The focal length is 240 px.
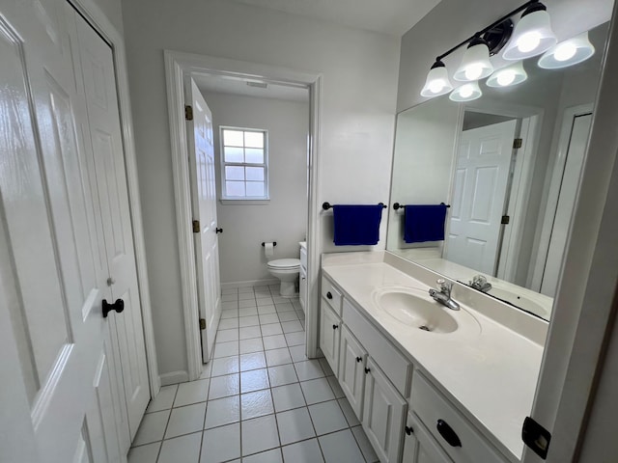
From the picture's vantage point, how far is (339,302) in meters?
1.50

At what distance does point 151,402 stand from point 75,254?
4.72 ft

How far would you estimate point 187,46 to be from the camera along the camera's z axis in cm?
138

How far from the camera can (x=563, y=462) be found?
0.37 meters

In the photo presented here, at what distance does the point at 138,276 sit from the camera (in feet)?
4.68

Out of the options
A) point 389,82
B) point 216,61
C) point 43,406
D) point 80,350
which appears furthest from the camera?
point 389,82

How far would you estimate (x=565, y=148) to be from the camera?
914 millimetres

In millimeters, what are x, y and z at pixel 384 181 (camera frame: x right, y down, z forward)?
(566, -371, 1820)

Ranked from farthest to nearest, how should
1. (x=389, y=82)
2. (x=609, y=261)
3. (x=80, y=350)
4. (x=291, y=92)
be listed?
(x=291, y=92), (x=389, y=82), (x=80, y=350), (x=609, y=261)

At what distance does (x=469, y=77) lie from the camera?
1190 mm

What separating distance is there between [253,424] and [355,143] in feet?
6.18

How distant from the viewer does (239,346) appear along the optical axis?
2078 millimetres

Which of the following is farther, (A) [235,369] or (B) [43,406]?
(A) [235,369]

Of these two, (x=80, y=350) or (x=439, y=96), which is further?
(x=439, y=96)

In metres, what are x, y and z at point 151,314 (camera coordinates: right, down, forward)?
(-1.00, 0.53, 1.54)

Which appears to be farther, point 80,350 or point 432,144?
point 432,144

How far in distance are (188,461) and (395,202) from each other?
196 cm

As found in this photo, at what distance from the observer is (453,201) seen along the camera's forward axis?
1432 millimetres

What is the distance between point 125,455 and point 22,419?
1035 mm

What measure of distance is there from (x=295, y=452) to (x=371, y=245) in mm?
1319

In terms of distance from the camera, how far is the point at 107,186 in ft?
3.60

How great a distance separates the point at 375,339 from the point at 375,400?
1.00 ft

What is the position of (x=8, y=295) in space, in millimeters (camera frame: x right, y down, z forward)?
(-469, 100, 380)
